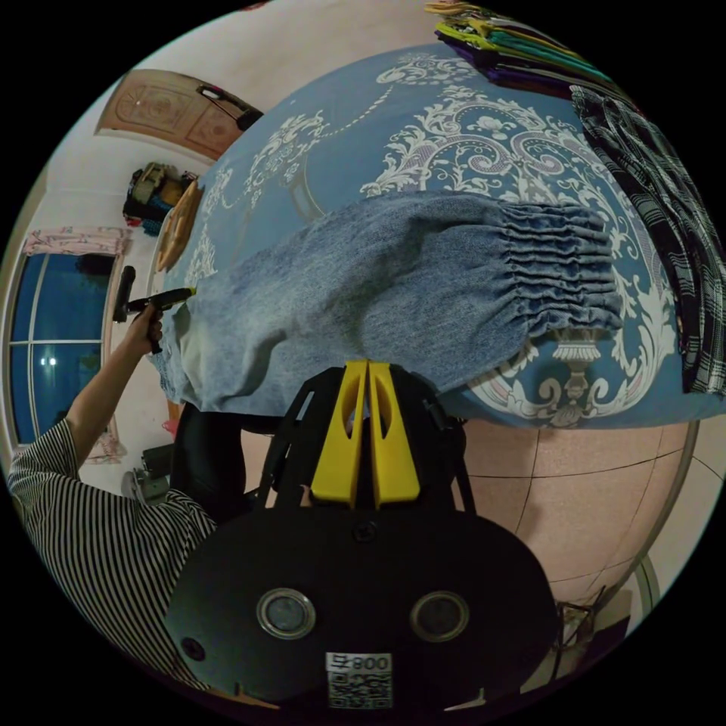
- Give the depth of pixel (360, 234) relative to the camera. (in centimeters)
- ~18.3 cm
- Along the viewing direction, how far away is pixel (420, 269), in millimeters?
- ~178 mm
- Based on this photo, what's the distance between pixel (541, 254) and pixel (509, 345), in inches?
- ~3.4 in
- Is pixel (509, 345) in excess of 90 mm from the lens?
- yep
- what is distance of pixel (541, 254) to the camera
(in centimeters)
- ~12.5 cm
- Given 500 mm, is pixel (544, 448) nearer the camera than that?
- nope
